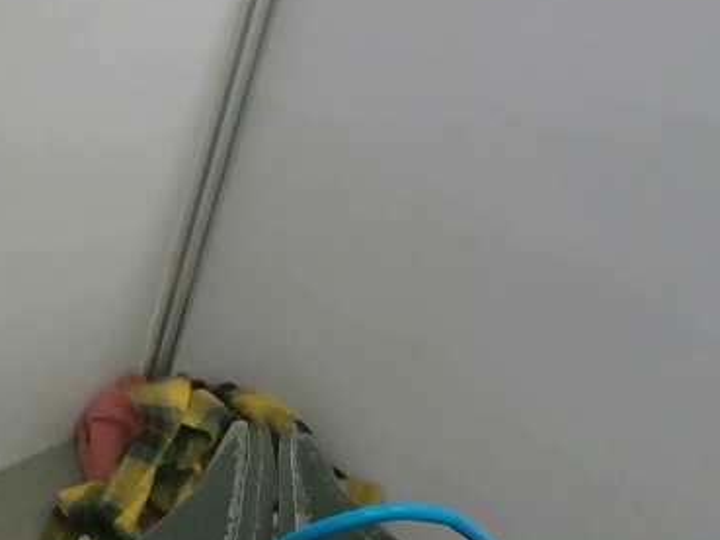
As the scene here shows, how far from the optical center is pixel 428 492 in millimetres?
868

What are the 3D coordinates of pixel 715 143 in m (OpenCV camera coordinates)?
(0.291, -0.103, 0.672)

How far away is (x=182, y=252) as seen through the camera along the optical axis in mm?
969

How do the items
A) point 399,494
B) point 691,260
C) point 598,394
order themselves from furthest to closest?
point 399,494
point 598,394
point 691,260

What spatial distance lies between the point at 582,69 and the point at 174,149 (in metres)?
0.44

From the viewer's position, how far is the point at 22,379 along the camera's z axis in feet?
2.78

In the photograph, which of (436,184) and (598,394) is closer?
(598,394)

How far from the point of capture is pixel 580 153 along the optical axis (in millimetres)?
729

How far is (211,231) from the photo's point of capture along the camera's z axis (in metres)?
0.97

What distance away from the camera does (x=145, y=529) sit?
0.85 m

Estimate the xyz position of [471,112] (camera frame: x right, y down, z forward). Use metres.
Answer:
(0.106, -0.152, 0.775)

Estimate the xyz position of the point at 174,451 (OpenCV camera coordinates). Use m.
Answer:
(-0.211, 0.206, 0.843)

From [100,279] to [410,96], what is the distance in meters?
0.41

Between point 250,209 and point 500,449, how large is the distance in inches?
15.86

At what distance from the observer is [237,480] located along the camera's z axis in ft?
0.34

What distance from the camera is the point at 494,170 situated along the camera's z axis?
77.1 centimetres

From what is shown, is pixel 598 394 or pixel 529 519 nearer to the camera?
pixel 598 394

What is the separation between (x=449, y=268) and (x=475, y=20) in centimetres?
23.9

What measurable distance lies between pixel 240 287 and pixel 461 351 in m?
0.30

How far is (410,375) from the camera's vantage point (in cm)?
85.6

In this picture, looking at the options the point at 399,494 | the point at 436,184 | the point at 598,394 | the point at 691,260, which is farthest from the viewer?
the point at 399,494

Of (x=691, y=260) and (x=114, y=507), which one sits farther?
(x=114, y=507)

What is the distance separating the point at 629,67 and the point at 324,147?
1.049ft
